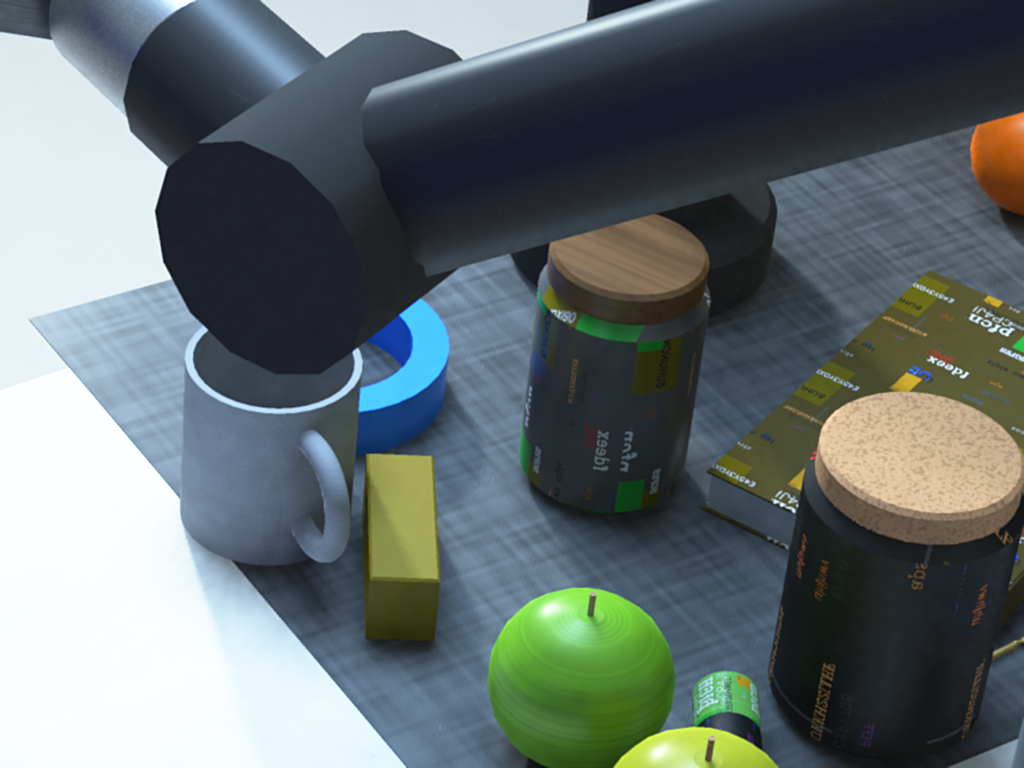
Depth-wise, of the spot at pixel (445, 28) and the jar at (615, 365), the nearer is the jar at (615, 365).
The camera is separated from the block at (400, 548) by 128 cm.
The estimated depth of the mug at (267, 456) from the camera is 128 cm.
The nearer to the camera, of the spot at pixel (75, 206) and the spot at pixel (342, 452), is the spot at pixel (342, 452).
